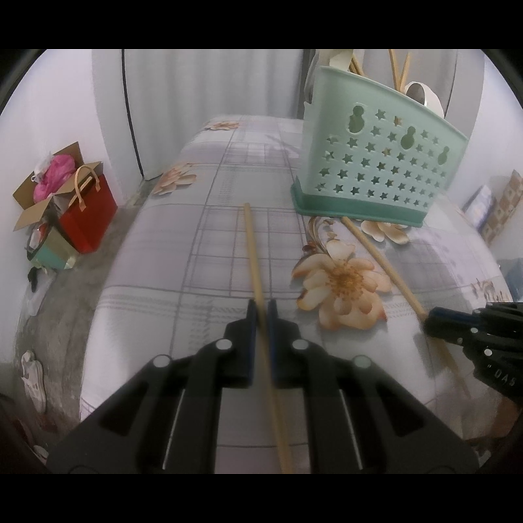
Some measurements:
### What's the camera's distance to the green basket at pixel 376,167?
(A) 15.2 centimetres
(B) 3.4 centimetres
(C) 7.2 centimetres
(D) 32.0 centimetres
(A) 15.2 centimetres

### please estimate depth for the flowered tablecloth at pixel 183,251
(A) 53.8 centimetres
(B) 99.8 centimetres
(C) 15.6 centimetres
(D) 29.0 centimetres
(C) 15.6 centimetres

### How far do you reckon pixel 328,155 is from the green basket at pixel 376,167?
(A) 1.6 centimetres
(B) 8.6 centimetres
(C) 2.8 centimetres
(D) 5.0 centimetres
(D) 5.0 centimetres

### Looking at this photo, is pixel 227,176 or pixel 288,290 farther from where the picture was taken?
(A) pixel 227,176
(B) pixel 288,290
(A) pixel 227,176

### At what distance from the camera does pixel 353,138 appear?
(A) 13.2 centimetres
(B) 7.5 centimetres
(A) 13.2 centimetres

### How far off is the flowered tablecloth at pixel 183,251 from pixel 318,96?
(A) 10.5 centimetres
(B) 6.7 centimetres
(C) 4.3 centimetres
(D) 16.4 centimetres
(D) 16.4 centimetres

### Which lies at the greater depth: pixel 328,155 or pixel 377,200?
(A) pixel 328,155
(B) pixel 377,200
(B) pixel 377,200

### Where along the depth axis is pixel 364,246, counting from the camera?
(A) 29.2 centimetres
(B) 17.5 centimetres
(B) 17.5 centimetres

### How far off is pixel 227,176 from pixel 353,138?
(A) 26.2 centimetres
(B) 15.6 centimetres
(B) 15.6 centimetres

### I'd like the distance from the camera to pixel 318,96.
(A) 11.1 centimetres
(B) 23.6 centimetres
(A) 11.1 centimetres

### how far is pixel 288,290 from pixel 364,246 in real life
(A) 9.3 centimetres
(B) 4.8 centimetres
(A) 9.3 centimetres

